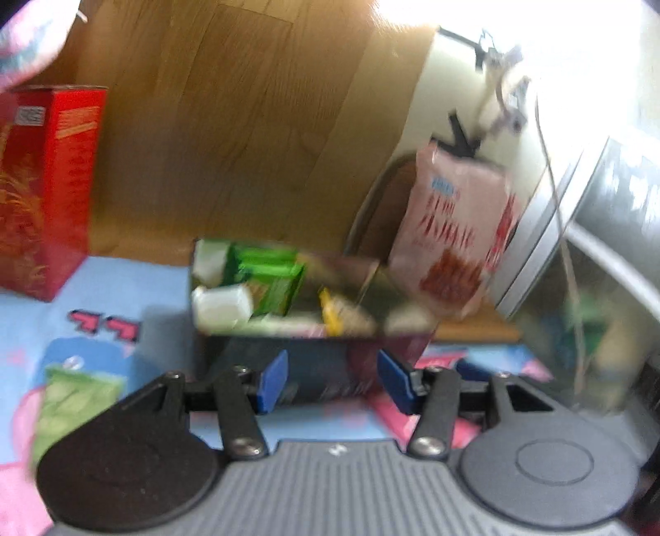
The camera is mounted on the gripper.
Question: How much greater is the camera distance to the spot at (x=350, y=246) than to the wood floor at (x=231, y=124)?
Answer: 174 millimeters

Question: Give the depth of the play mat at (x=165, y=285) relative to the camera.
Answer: 302 millimeters

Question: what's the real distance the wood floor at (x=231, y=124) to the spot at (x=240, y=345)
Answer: 256 millimeters

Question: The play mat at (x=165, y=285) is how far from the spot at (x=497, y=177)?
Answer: 476 millimeters

